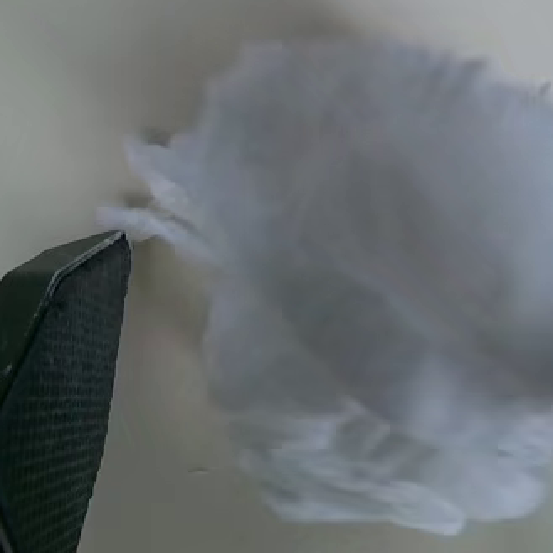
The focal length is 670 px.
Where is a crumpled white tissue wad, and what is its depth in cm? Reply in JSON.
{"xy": [392, 308], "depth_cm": 8.0}
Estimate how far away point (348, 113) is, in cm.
8.7
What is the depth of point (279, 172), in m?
0.089
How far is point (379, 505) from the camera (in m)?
0.089
